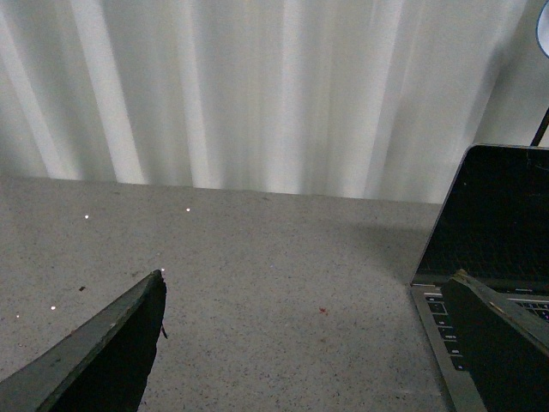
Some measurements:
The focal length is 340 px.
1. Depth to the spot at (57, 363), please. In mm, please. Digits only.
63
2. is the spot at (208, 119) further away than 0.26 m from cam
yes
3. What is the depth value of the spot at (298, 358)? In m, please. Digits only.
0.354
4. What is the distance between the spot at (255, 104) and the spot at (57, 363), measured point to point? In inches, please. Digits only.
22.1
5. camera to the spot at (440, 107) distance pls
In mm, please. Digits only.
568
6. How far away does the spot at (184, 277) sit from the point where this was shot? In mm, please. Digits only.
452
